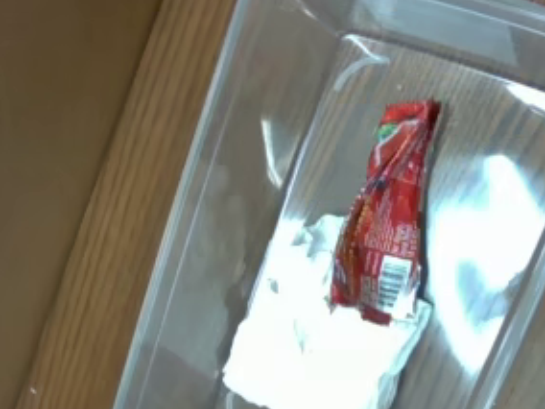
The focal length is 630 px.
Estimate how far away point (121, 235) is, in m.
0.466
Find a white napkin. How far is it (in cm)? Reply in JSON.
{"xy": [317, 360], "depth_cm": 40.2}
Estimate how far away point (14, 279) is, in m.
0.453
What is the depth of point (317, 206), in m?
0.402
